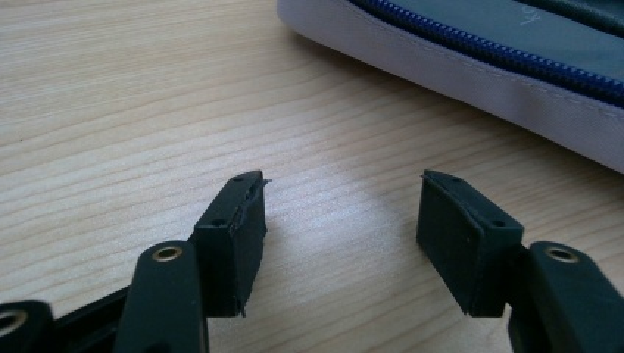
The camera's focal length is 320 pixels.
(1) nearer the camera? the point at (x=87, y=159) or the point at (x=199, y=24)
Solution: The closer one is the point at (x=87, y=159).
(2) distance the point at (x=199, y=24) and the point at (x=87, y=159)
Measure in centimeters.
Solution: My estimate is 8.9 cm.
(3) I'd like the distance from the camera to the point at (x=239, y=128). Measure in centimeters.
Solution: About 13.2 cm.
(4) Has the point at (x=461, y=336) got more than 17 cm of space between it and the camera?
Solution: No
